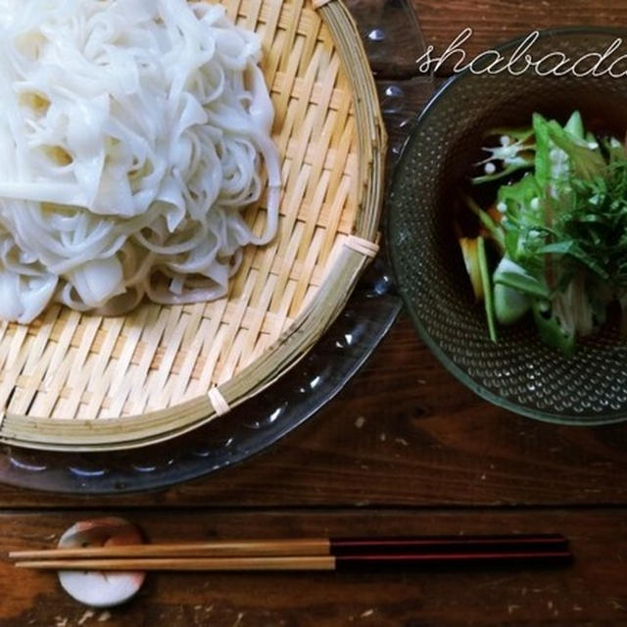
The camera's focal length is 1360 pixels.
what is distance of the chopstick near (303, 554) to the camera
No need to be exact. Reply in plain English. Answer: The camera is 22 inches from the chopstick near (303, 554).
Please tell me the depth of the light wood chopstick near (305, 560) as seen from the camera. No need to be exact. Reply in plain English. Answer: I'd estimate 22 inches.
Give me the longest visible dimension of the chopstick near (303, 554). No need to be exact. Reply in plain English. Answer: Best guess, 9 inches.
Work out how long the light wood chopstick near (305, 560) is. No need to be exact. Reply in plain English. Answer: close to 9 inches
